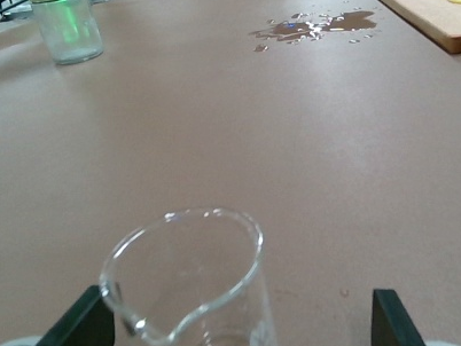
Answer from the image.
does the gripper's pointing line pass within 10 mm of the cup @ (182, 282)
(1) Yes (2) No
2
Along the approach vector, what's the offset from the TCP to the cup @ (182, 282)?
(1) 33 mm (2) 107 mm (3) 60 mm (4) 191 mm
1
